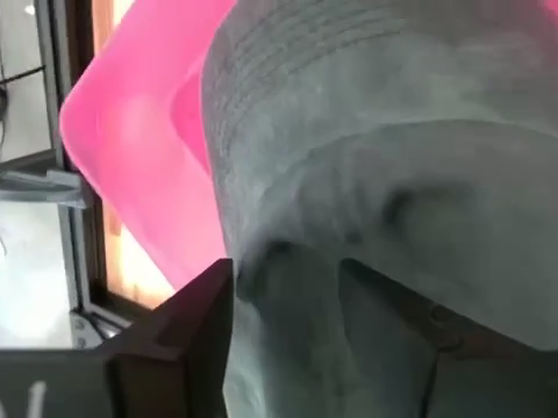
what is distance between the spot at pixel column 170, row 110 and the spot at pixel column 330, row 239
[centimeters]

13.8

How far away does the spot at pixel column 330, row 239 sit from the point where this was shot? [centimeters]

10.2

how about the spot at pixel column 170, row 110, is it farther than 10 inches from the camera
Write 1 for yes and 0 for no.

0

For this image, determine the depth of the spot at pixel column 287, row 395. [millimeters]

100

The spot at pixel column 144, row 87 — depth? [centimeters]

18.9

